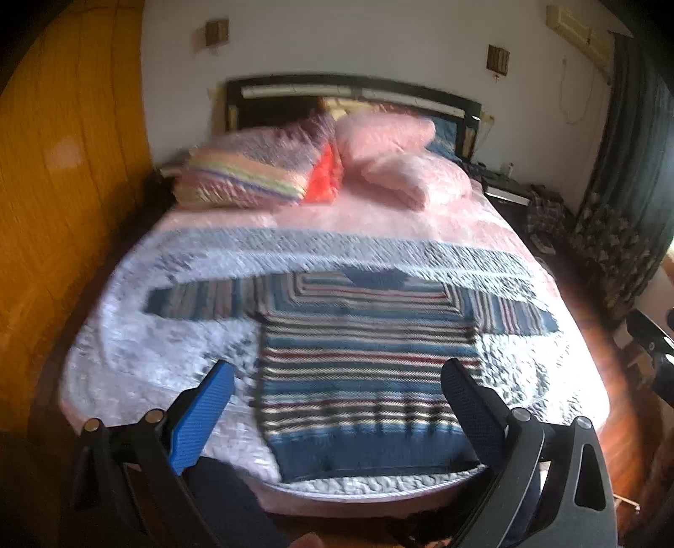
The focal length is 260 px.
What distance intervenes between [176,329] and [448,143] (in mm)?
2141

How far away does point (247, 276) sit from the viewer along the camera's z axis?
0.733 metres

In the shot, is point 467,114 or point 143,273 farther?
point 467,114

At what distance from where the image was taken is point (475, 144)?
5.800ft

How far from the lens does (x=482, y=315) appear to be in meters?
0.676

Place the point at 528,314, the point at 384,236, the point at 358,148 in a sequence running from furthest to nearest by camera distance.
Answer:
the point at 358,148 → the point at 384,236 → the point at 528,314

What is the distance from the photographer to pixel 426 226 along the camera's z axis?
1013 millimetres

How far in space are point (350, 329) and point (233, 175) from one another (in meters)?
0.833

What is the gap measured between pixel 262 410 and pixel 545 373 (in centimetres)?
74.2

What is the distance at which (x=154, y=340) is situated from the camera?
544 millimetres

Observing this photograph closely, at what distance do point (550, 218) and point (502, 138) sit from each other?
1001 mm

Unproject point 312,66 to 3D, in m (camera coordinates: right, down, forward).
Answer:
(-0.179, -1.665, 1.415)

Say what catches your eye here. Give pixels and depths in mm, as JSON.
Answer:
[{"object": "dark headboard", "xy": [349, 90], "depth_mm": 1545}, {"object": "bed", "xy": [139, 358], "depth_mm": 501}, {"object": "striped sweater", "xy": [366, 371], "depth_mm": 529}, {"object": "striped cushion", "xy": [248, 177], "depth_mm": 981}]

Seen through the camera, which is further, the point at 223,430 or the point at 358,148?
the point at 358,148

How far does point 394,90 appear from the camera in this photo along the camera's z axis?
1.520 m

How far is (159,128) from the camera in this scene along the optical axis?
1.715 meters

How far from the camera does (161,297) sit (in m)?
0.647

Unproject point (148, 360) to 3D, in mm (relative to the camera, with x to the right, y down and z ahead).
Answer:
(-472, 183, 505)
